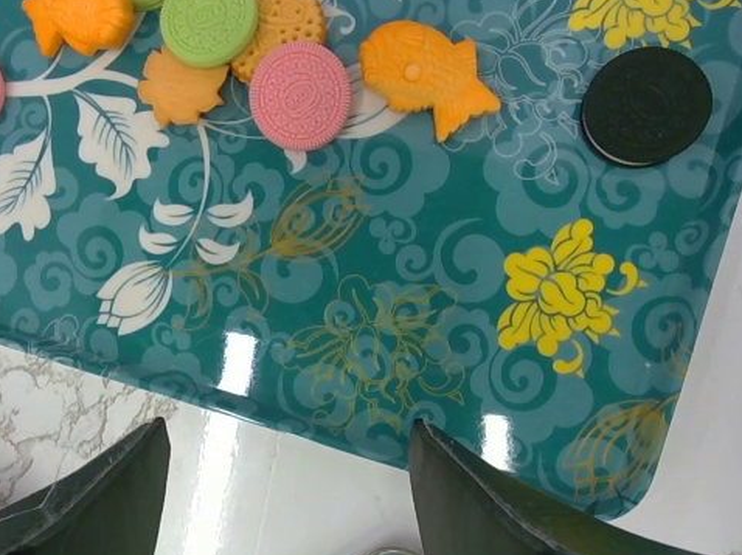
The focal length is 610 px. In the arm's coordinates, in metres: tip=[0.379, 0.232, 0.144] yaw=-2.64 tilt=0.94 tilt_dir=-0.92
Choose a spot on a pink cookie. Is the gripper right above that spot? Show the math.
Pink cookie: at (301, 89)
Going straight down, the gripper lands at: (347, 416)
Gap right in the picture ≈ -0.014 m
Gap up in the picture ≈ 0.141 m
Picture right, in the arm's axes = (cos(yaw), sin(yaw)) = (cos(-2.64), sin(-2.64)) = (-0.877, -0.481)
Picture up, in the arm's axes = (-sin(yaw), cos(yaw)) = (0.481, -0.877)
Move = gap right × picture right + gap up × picture up = -0.014 × (-0.877, -0.481) + 0.141 × (0.481, -0.877) = (0.080, -0.117) m
Target = tip + move = (0.379, 0.232) + (0.080, -0.117) = (0.459, 0.115) m
Distance to move = √(0.080² + (-0.117)²) = 0.142 m
Lined up (within 0.02 m)? 0.142 ≥ 0.02, so no
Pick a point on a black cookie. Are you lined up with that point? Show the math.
Black cookie: at (649, 98)
Going straight down, the gripper lands at: (347, 416)
Gap right in the picture ≈ 0.124 m
Gap up in the picture ≈ 0.125 m
Picture right, in the arm's axes = (cos(yaw), sin(yaw)) = (cos(-2.64), sin(-2.64)) = (-0.877, -0.481)
Picture up, in the arm's axes = (-sin(yaw), cos(yaw)) = (0.481, -0.877)
Move = gap right × picture right + gap up × picture up = 0.124 × (-0.877, -0.481) + 0.125 × (0.481, -0.877) = (-0.049, -0.169) m
Target = tip + move = (0.379, 0.232) + (-0.049, -0.169) = (0.330, 0.063) m
Distance to move = √((-0.049)² + (-0.169)²) = 0.176 m
Lined up (within 0.02 m)? 0.176 ≥ 0.02, so no
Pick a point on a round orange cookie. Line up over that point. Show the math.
Round orange cookie: at (291, 16)
Going straight down, the gripper lands at: (347, 416)
Gap right in the picture ≈ -0.019 m
Gap up in the picture ≈ 0.176 m
Picture right, in the arm's axes = (cos(yaw), sin(yaw)) = (cos(-2.64), sin(-2.64)) = (-0.877, -0.481)
Picture up, in the arm's axes = (-sin(yaw), cos(yaw)) = (0.481, -0.877)
Move = gap right × picture right + gap up × picture up = -0.019 × (-0.877, -0.481) + 0.176 × (0.481, -0.877) = (0.101, -0.145) m
Target = tip + move = (0.379, 0.232) + (0.101, -0.145) = (0.480, 0.087) m
Distance to move = √(0.101² + (-0.145)²) = 0.177 m
Lined up already (within 0.02 m)? 0.177 ≥ 0.02, so no
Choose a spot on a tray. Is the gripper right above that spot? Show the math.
Tray: at (332, 295)
Going straight down, the gripper lands at: (347, 416)
Gap right in the picture ≈ -0.005 m
Gap up in the picture ≈ 0.054 m
Picture right, in the arm's axes = (cos(yaw), sin(yaw)) = (cos(-2.64), sin(-2.64)) = (-0.877, -0.481)
Picture up, in the arm's axes = (-sin(yaw), cos(yaw)) = (0.481, -0.877)
Move = gap right × picture right + gap up × picture up = -0.005 × (-0.877, -0.481) + 0.054 × (0.481, -0.877) = (0.030, -0.045) m
Target = tip + move = (0.379, 0.232) + (0.030, -0.045) = (0.409, 0.187) m
Distance to move = √(0.030² + (-0.045)²) = 0.054 m
Lined up (within 0.02 m)? 0.054 ≥ 0.02, so no
